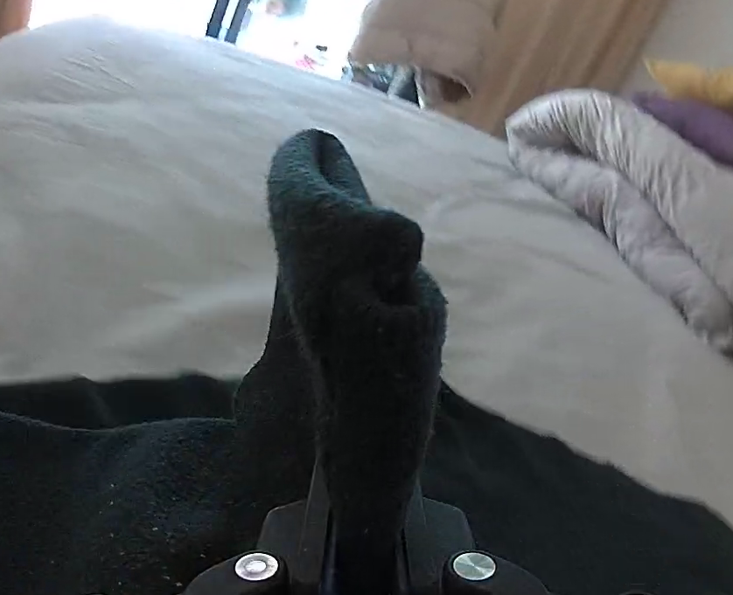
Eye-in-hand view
The estimated distance from the folded pale quilt at (713,214) to the sweater at (29,484) is 1068 millimeters.
The estimated distance from the point at (128,525) to the point at (134,526) is 3 millimeters.
The estimated distance from the point at (93,335) to the point at (164,366) is 48 millimeters.
The estimated distance from the point at (190,397) to the point at (549,33) is 2189 millimeters.
